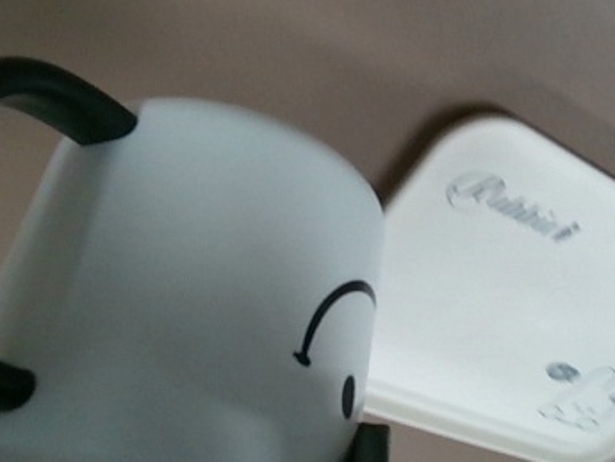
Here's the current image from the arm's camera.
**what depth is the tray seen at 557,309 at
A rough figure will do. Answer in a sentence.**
It's about 0.43 m away.

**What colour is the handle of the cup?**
black

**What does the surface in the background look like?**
plain and brownish

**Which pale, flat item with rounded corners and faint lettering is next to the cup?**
a white tray

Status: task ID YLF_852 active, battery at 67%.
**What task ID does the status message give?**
The task ID is YLF_852.

